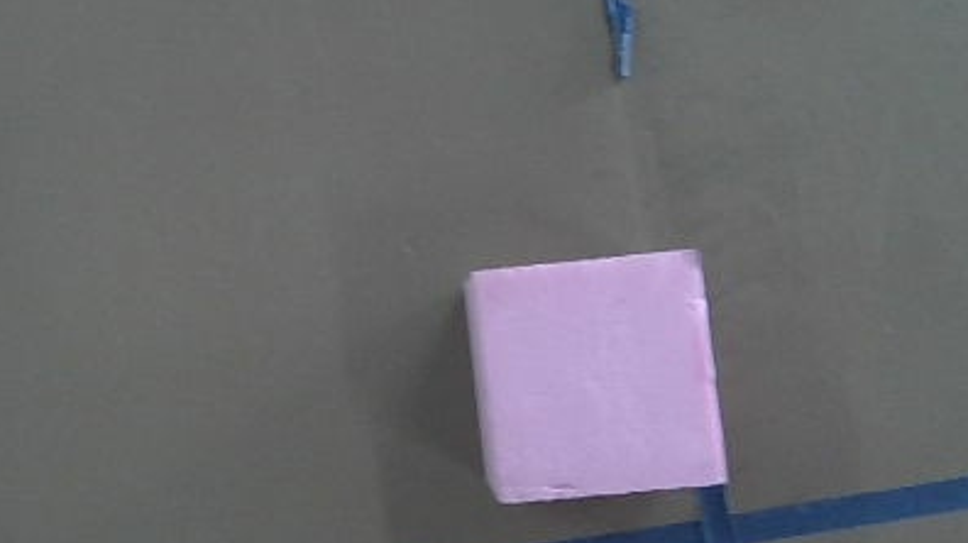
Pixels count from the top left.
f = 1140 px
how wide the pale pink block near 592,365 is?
It measures about 0.062 m.
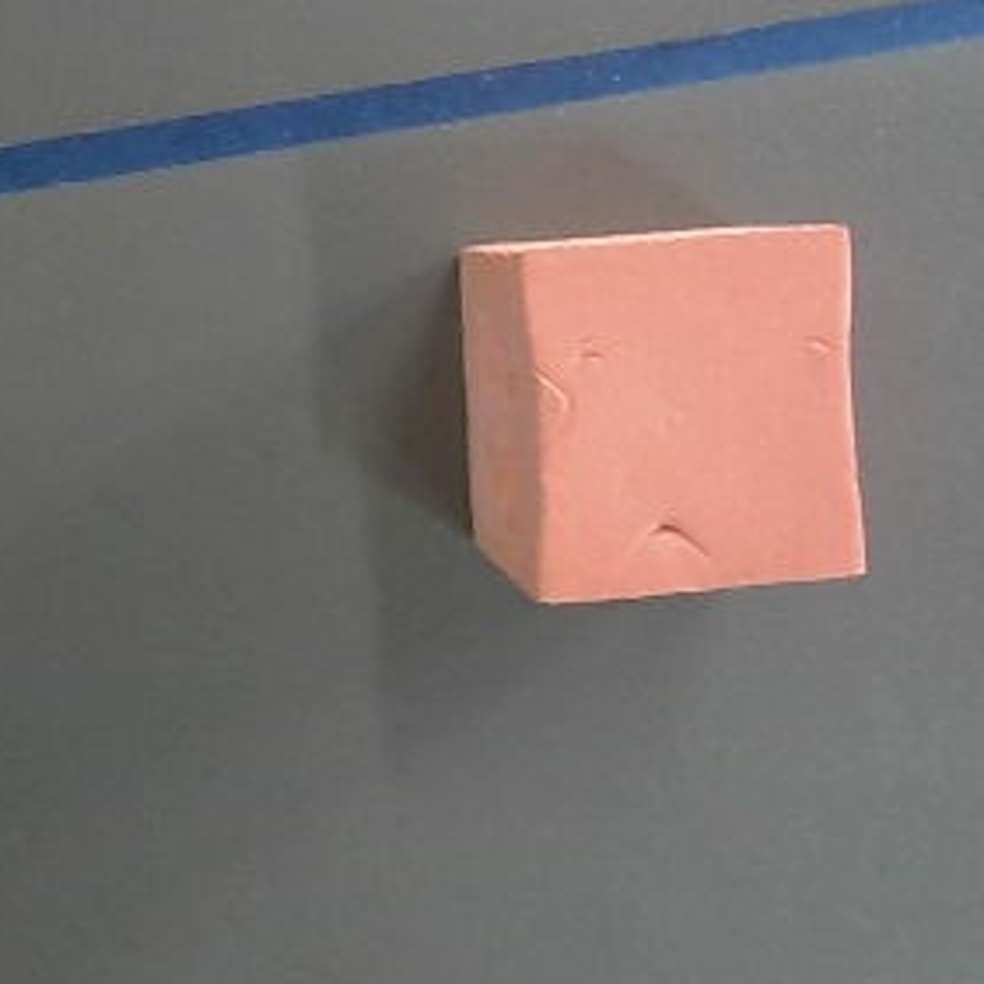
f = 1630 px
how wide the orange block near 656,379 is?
It measures about 0.067 m.
